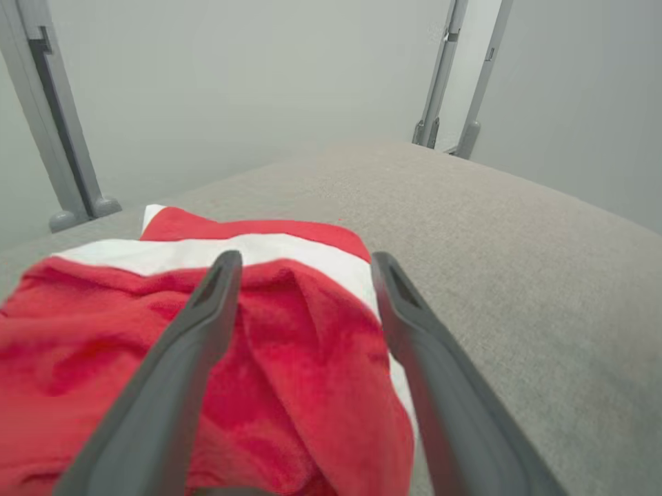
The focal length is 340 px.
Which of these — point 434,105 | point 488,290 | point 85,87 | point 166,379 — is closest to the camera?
point 166,379

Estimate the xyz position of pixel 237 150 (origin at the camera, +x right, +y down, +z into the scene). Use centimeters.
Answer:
(-19.5, -20.5, 69.4)

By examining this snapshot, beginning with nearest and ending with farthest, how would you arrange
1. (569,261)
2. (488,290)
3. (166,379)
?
1. (166,379)
2. (488,290)
3. (569,261)

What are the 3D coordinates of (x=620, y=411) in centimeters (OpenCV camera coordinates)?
(16.6, 9.4, 19.4)

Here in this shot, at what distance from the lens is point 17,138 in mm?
423

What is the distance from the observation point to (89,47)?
1.426 feet

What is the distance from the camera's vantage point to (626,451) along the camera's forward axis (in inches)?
6.97

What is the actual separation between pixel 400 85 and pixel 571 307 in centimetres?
89.3

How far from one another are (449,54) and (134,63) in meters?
0.932

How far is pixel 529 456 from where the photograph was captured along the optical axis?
0.180ft

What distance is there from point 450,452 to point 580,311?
0.830 ft

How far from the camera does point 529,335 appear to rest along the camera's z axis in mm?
225

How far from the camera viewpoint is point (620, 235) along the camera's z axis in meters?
0.346

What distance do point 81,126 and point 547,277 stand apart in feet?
2.035

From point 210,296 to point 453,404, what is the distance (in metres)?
0.058

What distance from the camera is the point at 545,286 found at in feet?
0.875

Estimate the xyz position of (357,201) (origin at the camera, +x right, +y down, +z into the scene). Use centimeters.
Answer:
(2.6, -4.5, 32.7)

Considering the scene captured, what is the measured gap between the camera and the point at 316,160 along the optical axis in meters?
0.403

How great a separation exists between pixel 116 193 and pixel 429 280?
55.8cm

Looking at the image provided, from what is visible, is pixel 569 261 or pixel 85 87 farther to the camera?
pixel 85 87

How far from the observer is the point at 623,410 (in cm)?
19.6

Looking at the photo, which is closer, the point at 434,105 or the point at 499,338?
the point at 499,338
